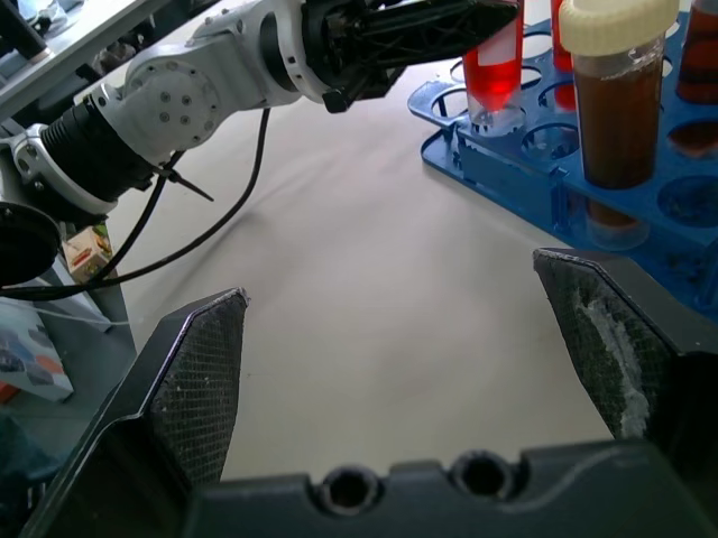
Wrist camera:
Of the spot at pixel (422, 387) and the spot at pixel (663, 48), the lower depth value goes to the spot at pixel (663, 48).
Relative to the camera, the spot at pixel (514, 174) sits at a depth of 9.2 inches.
Relative to the camera, the spot at pixel (356, 183) sits at a depth of 12.9 inches.
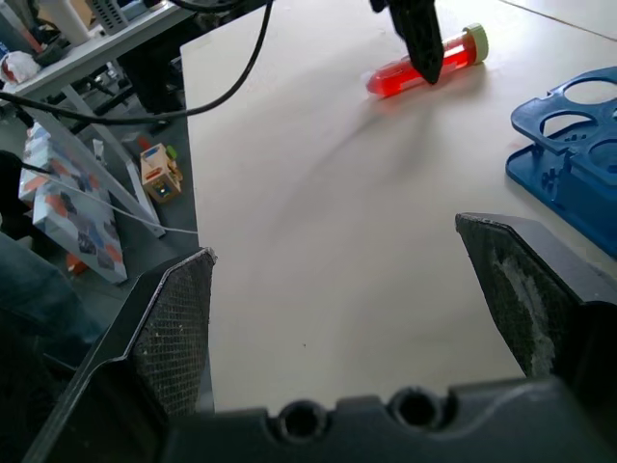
Of the spot at pixel (276, 136) and the spot at pixel (330, 357), the lower depth value goes to the spot at pixel (330, 357).
Relative to the camera, the spot at pixel (127, 307) sits at a depth of 2.7 inches.
Relative to the camera, the spot at pixel (415, 22) sits at a depth of 11.4 inches.
